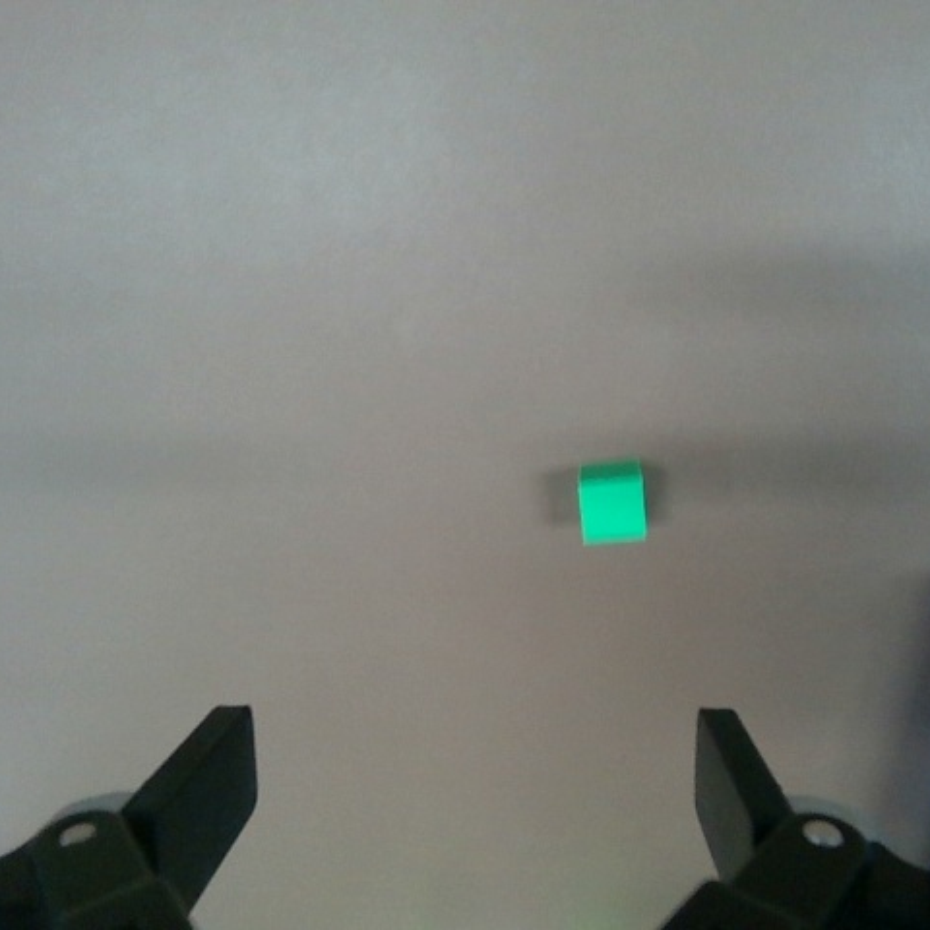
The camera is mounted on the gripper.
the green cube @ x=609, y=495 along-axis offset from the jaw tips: 10.1 in.
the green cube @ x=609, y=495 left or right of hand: Right.
